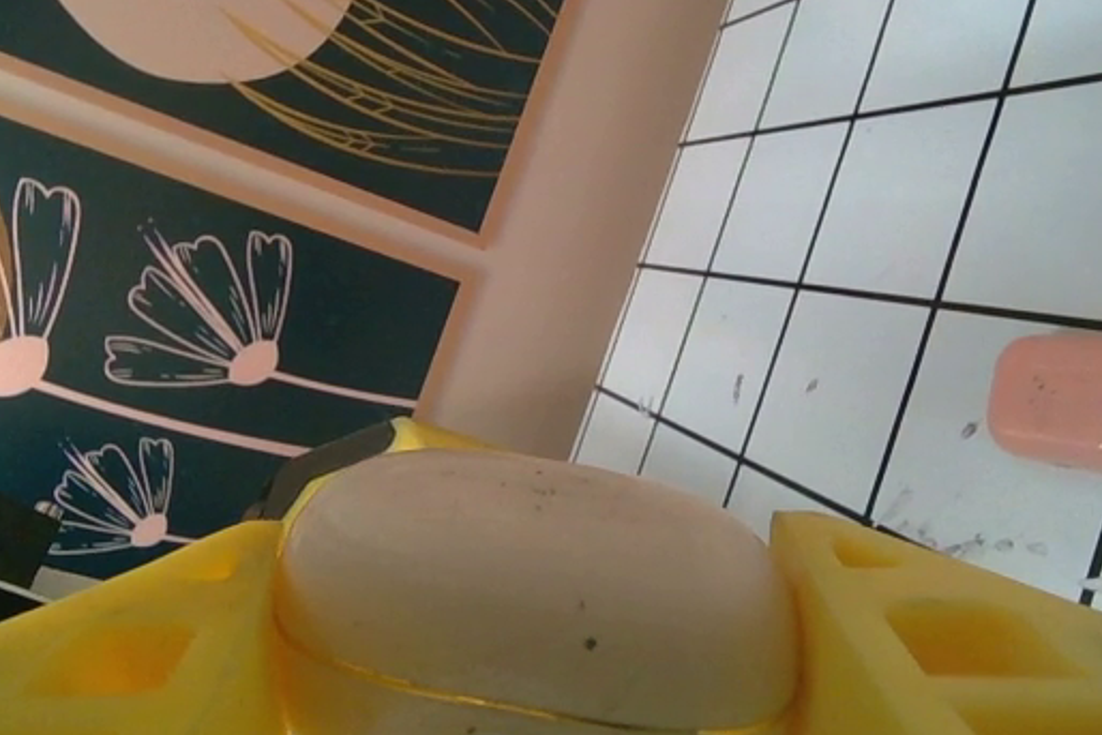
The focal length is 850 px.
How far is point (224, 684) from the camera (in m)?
0.071
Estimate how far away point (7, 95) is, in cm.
60.4
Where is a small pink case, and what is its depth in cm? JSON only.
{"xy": [1079, 399], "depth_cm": 27.5}
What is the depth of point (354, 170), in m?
0.677
